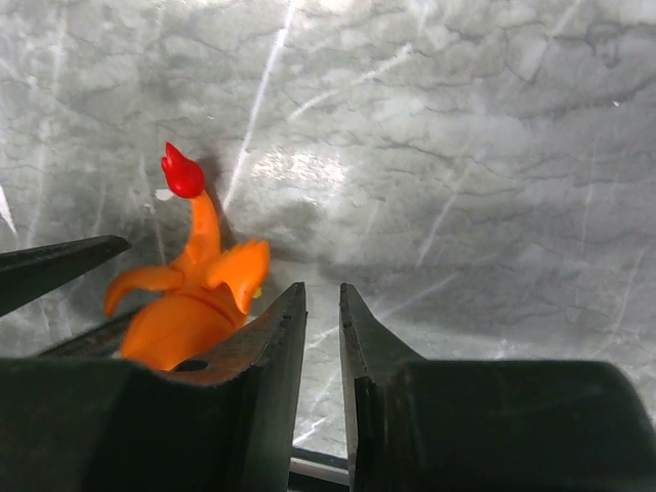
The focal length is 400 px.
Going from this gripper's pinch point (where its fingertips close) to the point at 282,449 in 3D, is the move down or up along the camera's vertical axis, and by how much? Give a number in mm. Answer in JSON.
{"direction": "down", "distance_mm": 29}

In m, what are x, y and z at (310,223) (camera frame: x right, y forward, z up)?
(-0.010, 0.156, 0.008)

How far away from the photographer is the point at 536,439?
3.0 centimetres

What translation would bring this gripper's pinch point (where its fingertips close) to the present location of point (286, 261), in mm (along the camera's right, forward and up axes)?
(-15, 16, 11)

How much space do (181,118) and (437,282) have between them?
114 millimetres

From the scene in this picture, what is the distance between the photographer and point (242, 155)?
15.0cm

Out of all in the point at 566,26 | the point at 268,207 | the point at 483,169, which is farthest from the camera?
the point at 268,207

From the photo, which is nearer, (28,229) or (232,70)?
(232,70)

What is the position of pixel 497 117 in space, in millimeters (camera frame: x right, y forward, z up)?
(51, 126, 40)

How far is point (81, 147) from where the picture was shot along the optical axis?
16.4 cm

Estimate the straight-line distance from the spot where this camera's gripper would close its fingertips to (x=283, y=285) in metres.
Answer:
0.027

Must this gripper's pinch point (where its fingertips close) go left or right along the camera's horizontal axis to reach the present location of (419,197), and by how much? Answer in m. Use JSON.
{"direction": "right", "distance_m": 0.035}

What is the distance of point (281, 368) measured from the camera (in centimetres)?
8.8

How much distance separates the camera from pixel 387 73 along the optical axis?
0.128 metres

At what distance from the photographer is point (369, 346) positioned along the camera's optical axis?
8.7cm

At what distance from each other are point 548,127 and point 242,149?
0.340 ft

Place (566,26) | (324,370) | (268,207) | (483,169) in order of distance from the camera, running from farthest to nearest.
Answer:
1. (324,370)
2. (268,207)
3. (483,169)
4. (566,26)

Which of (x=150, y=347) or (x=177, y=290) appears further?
(x=177, y=290)

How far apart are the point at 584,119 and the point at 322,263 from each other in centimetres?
10.2

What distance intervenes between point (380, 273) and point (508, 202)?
0.053 meters

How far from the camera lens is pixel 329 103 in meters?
0.135

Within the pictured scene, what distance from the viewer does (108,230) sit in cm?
17.9

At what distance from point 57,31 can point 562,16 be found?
6.63 inches

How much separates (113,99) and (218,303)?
88 millimetres

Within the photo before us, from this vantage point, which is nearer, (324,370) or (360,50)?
(360,50)

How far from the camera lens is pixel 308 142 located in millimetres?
143

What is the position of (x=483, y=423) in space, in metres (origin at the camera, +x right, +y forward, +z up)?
(0.011, 0.031, -0.014)
